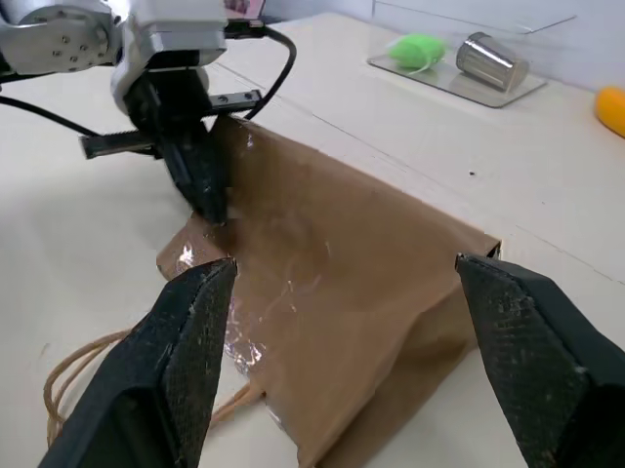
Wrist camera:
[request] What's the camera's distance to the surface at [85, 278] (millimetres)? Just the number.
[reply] 286
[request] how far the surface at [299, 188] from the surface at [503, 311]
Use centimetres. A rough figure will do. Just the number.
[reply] 16
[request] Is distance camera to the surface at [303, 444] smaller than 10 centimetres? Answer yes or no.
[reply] No.
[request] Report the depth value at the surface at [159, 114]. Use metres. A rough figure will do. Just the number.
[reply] 0.24
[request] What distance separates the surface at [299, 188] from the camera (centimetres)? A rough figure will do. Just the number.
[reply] 23
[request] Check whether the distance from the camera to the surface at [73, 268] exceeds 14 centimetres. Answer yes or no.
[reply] Yes.
